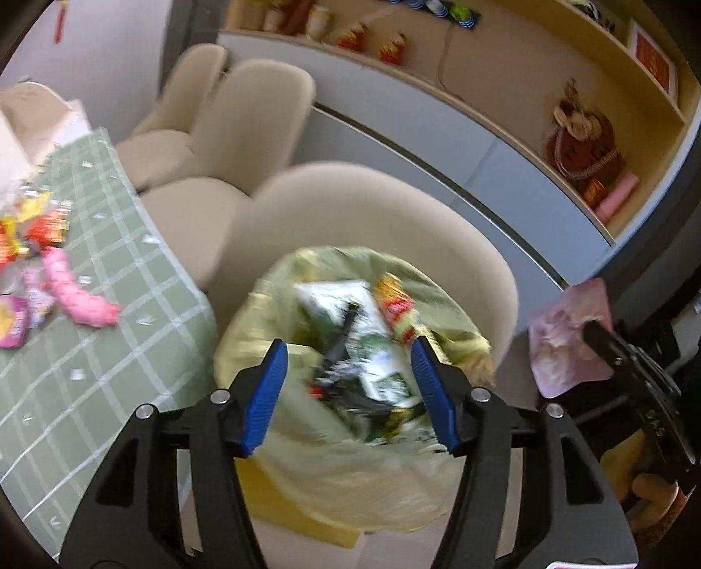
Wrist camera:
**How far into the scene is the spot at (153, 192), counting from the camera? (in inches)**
28.6 inches

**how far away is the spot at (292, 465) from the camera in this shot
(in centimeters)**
11.9 centimeters

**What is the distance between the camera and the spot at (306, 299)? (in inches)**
9.7 inches

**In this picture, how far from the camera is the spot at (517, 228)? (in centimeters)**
60.3 centimeters

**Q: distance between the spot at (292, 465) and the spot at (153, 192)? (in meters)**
0.981 meters

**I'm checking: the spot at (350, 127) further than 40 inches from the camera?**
no

